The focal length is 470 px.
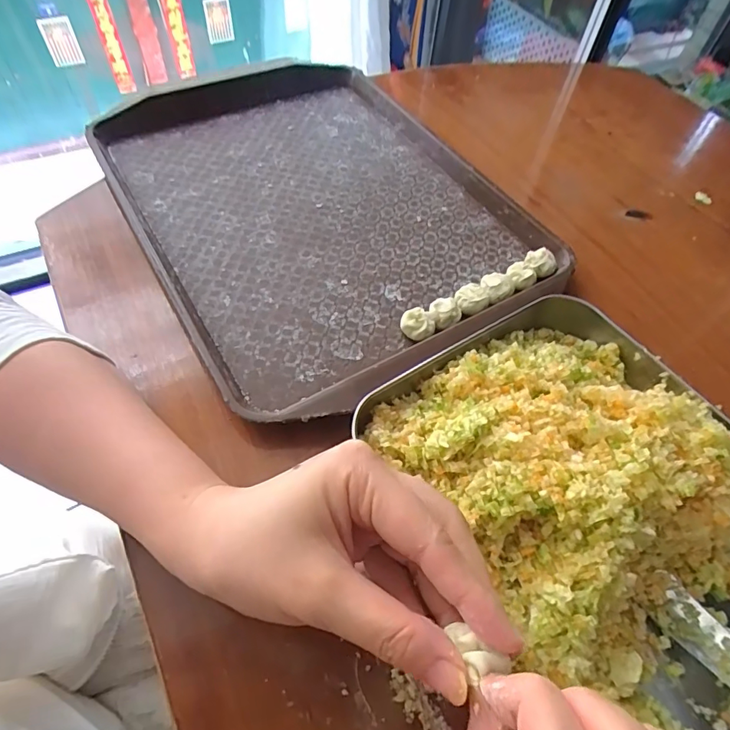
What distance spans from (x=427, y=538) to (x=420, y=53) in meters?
1.338

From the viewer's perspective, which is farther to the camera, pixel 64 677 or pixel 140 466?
pixel 64 677

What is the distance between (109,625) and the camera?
36.5cm

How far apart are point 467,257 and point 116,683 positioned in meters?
0.457

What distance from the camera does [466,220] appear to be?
17.02 inches

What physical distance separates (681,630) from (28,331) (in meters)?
0.389

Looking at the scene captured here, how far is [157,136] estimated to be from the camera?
1.556 feet

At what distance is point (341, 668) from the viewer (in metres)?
0.235

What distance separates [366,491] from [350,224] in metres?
0.294

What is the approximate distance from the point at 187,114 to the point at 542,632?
0.555 m

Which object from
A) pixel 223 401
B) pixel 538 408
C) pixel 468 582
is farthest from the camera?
pixel 223 401

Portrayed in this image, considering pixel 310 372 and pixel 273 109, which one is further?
pixel 273 109

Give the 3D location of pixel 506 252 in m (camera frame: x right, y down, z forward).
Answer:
(0.124, -0.099, 0.413)

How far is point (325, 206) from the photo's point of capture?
0.427 metres

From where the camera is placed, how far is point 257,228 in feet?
1.342

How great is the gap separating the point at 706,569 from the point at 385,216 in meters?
0.345

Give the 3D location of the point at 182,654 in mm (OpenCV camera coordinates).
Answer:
(-92, 146, 237)

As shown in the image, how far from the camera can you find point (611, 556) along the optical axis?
0.700 feet

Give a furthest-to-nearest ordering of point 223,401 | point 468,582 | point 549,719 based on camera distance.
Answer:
1. point 223,401
2. point 468,582
3. point 549,719

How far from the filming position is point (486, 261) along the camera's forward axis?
403 mm

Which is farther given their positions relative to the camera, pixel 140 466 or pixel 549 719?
pixel 140 466

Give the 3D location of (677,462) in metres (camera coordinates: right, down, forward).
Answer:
(0.154, 0.048, 0.232)

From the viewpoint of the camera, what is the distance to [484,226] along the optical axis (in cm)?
43.1
